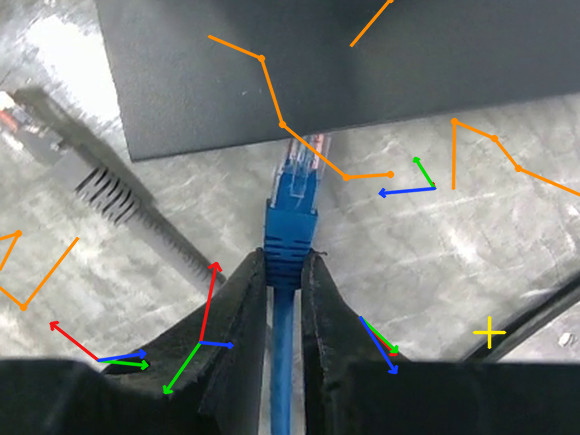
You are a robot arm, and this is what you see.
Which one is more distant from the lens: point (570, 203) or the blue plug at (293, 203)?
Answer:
point (570, 203)
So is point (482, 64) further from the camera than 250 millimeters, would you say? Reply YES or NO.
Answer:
NO
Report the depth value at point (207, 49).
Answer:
120 millimeters
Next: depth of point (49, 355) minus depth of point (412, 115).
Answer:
42 millimeters
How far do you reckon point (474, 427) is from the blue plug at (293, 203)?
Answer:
105 millimeters
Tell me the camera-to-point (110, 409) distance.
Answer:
35 millimeters
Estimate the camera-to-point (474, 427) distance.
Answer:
32 millimeters
